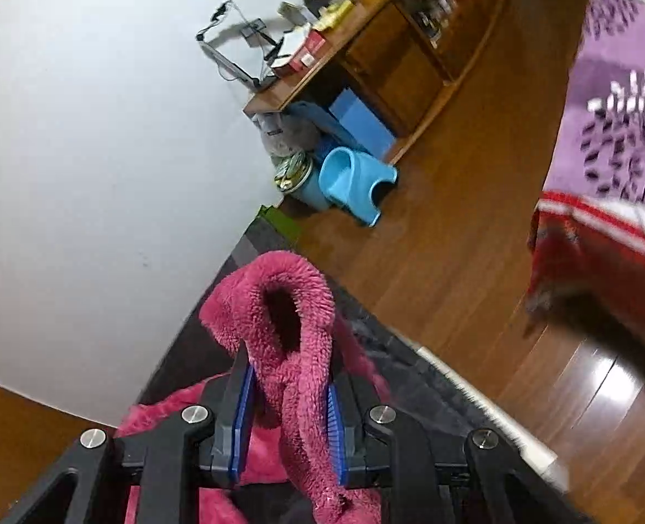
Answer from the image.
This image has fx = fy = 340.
Give me the depth of the spot at pixel (x=56, y=248). Report lengths in feet. Write numbers in words.
Answer: Four feet
Which is farther from the spot the photo was taken from, the spot at pixel (x=227, y=135) or the spot at pixel (x=258, y=357)?
Answer: The spot at pixel (x=227, y=135)
How far does the camera sit from the spot at pixel (x=143, y=202)? Report lengths in feet. Write numbers in words.
Answer: Five feet
Tell me if the spot at pixel (x=311, y=348) is farther away than the spot at pixel (x=437, y=73). True or false?
Answer: False
How far away from the viewer does the spot at pixel (x=124, y=380) sit? Report lengths in feet. Write numbers in words.
Answer: Six feet
What is the Euclidean distance between the spot at pixel (x=124, y=380) and the spot at pixel (x=437, y=73)? Report lengths in feet. Write numbers in words.
Answer: Eight feet
